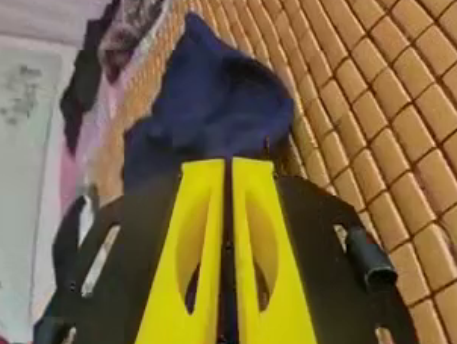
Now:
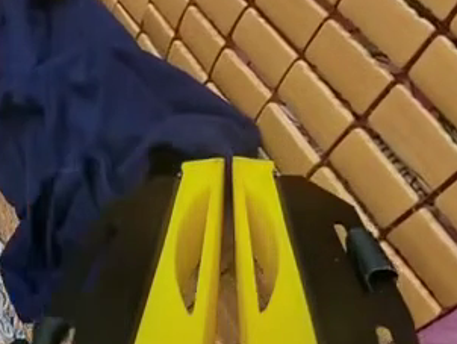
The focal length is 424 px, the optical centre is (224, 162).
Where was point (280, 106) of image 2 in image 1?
[440, 229]
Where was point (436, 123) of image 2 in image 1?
out of view
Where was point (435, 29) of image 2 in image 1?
out of view
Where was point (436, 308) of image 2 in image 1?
out of view
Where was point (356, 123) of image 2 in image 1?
out of view
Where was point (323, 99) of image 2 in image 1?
out of view
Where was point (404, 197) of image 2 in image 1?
out of view
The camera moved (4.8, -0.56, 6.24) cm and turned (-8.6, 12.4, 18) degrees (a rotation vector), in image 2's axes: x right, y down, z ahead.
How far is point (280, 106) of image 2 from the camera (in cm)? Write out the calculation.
Same point in image 1: (440, 229)
Lens distortion: too large to triangulate
Depth by eye ≈ 17.8 cm
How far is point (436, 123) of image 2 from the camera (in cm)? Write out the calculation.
Same point in image 1: out of view, so can't triangulate
Depth by eye ≈ 12.6 cm
